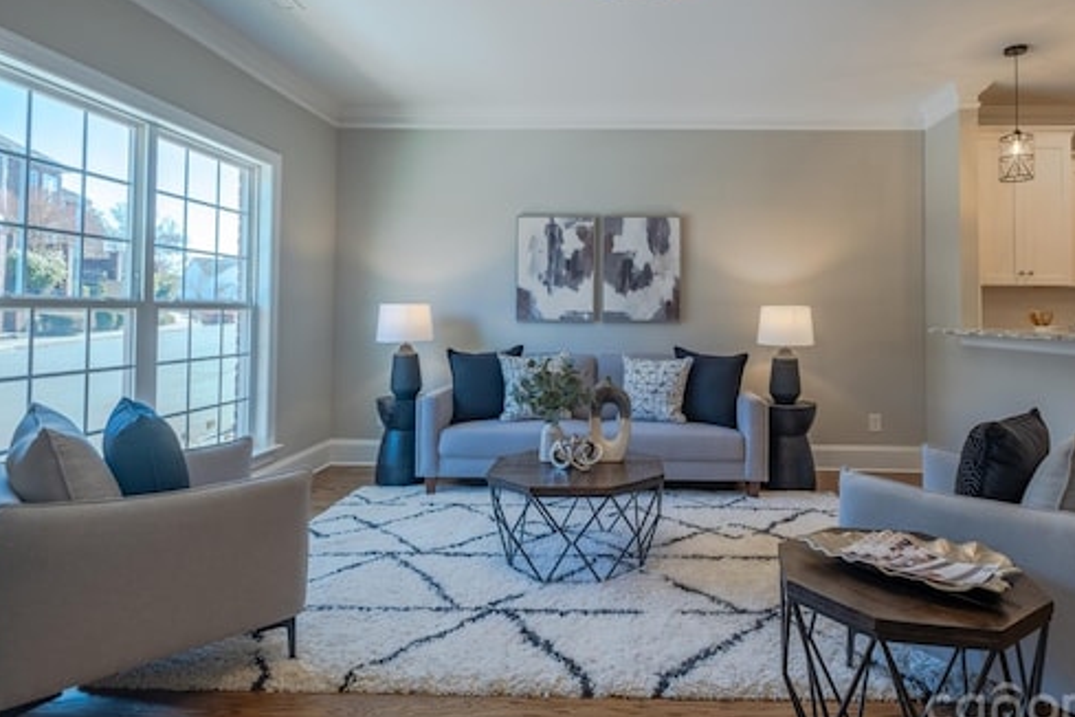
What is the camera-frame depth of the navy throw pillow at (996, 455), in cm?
181.9
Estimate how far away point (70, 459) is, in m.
1.73
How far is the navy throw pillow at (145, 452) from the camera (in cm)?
193.7
